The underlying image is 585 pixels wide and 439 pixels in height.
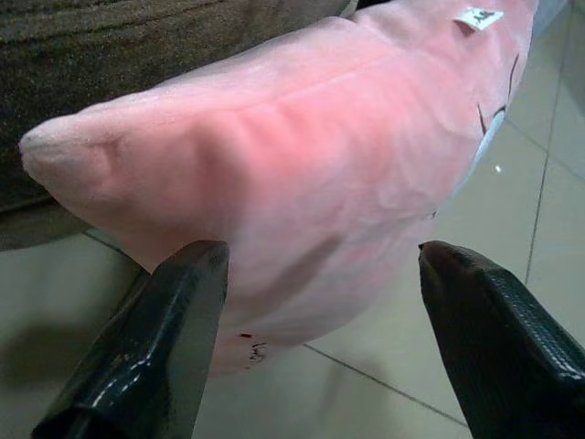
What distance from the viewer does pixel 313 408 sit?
458 mm

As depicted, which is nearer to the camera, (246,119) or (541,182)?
(246,119)

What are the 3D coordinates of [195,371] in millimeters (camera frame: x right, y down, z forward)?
(-21, 31, 77)

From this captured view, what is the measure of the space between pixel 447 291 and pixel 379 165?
6.6 centimetres

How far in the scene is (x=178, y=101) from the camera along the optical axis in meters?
0.11

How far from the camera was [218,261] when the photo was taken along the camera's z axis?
96 mm

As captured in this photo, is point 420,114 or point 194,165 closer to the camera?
point 194,165

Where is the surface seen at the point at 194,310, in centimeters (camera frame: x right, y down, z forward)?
(-2.0, 1.7, 7.2)

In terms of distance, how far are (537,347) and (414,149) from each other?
105 millimetres

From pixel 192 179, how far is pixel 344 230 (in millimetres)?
74

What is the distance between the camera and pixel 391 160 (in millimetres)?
146

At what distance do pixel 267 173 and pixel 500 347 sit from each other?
0.07m

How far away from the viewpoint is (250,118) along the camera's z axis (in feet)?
0.37

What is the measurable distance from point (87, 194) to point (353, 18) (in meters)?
0.15

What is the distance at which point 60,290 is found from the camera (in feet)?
1.27

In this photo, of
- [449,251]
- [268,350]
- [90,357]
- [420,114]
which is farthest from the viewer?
[268,350]

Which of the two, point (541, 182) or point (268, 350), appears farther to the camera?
point (541, 182)

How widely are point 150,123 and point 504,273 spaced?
96 millimetres

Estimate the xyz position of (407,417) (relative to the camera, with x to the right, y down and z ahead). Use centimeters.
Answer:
(14.9, 26.3, 50.2)

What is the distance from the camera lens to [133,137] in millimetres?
104

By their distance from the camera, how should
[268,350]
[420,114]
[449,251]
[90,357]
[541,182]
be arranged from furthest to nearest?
[541,182] > [268,350] > [420,114] > [449,251] > [90,357]

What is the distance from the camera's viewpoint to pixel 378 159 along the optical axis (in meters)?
0.14

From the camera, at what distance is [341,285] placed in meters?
0.21
